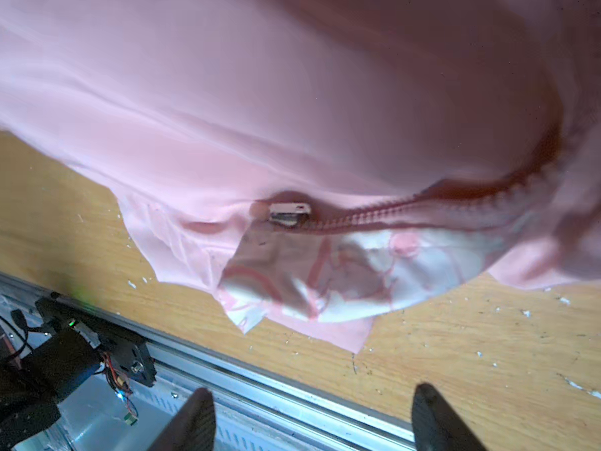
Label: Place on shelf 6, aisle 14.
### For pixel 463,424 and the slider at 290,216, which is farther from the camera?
The slider at 290,216.

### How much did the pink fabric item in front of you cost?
Can't tell from a photo.

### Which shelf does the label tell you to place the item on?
The label says to place it on shelf 6.

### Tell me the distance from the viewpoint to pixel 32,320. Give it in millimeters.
515 millimetres.

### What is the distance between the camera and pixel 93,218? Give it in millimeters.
324 millimetres.

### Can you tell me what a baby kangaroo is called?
A baby kangaroo is called a joey.

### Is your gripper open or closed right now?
The gripper is open, with its two fingertips apart.

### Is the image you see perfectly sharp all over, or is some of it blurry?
Some of it is blurry.

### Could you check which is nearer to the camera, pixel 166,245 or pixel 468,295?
Pixel 468,295.

